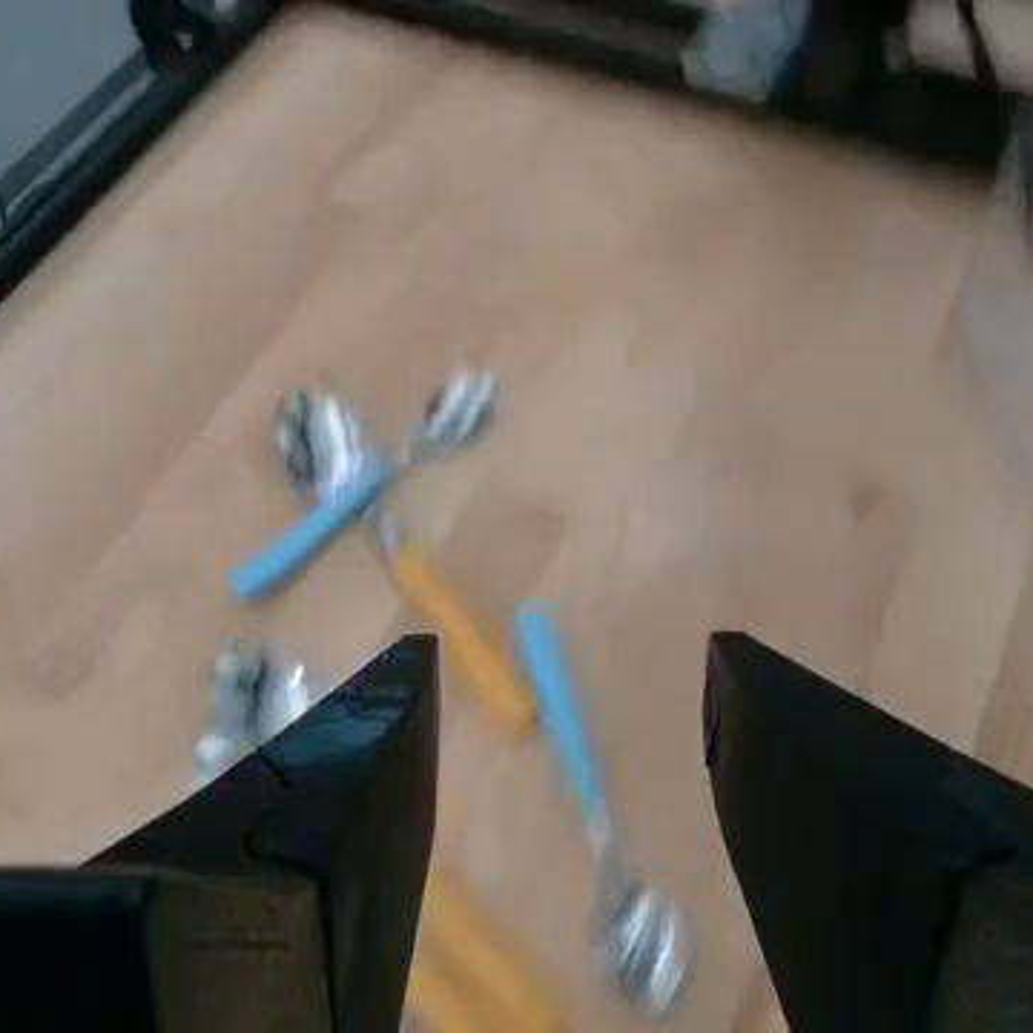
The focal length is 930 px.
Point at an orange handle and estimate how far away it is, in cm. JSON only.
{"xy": [472, 647], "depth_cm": 39.5}
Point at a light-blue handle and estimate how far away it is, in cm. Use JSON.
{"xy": [305, 540], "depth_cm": 42.3}
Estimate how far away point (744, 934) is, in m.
0.34
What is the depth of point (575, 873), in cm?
35.4
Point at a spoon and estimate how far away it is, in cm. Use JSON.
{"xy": [644, 922], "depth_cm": 34.3}
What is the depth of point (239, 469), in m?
0.45
